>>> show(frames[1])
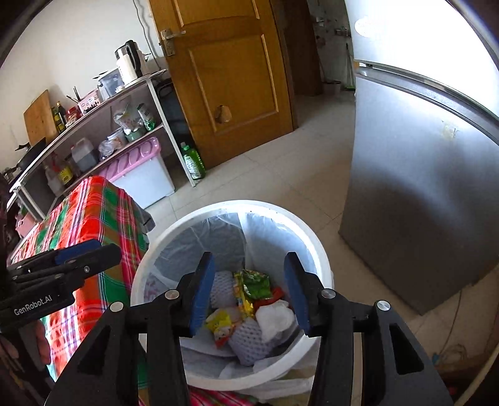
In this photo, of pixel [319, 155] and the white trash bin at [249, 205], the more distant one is pixel [319, 155].
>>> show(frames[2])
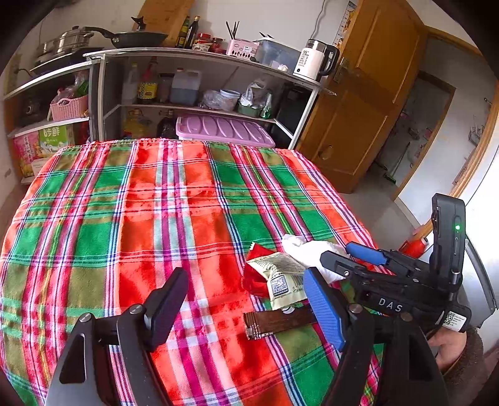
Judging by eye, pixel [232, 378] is 112 mm from the camera.
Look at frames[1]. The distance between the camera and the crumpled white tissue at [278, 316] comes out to 235 mm.
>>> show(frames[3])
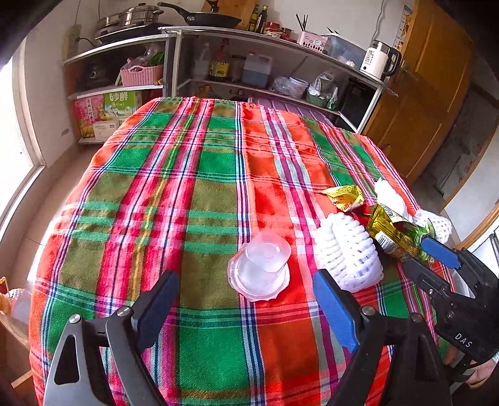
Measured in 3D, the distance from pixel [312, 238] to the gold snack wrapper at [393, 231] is 78 mm.
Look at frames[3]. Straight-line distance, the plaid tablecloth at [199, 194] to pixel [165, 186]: 36 mm.
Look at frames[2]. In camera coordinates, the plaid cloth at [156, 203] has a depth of 216 mm.
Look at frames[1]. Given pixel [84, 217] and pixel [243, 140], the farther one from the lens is pixel [243, 140].
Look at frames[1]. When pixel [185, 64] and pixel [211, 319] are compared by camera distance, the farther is pixel [185, 64].
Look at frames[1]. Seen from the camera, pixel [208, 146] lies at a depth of 1196 mm.
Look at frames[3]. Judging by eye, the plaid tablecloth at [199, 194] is 180 mm from the camera.
